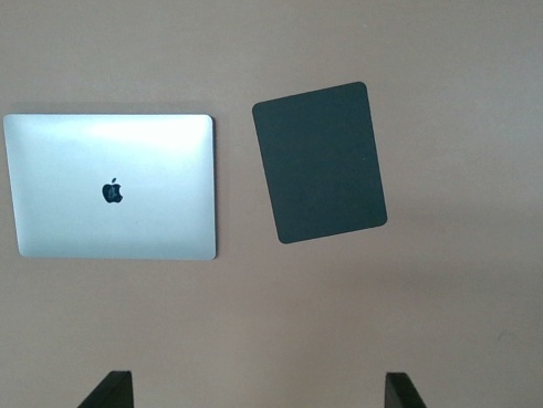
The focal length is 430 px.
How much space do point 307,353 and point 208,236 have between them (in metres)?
0.243

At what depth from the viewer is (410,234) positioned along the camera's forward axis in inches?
24.80

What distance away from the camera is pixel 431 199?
0.622 meters

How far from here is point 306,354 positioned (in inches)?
26.10

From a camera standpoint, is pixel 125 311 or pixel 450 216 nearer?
pixel 450 216

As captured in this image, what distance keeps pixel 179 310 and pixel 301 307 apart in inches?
7.47

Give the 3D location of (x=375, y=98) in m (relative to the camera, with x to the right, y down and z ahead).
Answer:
(0.146, -0.147, 0.607)

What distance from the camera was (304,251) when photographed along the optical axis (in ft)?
2.103

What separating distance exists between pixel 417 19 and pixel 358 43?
85 mm

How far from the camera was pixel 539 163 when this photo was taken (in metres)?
0.607

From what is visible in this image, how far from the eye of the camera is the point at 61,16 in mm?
616

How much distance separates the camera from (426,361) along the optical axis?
2.148 feet

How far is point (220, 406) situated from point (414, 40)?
628 millimetres

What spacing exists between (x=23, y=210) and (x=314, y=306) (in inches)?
18.20

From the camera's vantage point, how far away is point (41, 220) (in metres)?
0.652

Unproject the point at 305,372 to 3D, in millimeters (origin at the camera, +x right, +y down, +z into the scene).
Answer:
(55, 269, 667)

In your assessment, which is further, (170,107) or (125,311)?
(125,311)

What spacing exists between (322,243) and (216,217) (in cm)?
16.3

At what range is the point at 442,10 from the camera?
0.588 metres

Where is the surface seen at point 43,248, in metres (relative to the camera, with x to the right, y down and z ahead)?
(-0.347, 0.068, 0.659)

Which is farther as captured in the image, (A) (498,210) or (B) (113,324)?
(B) (113,324)
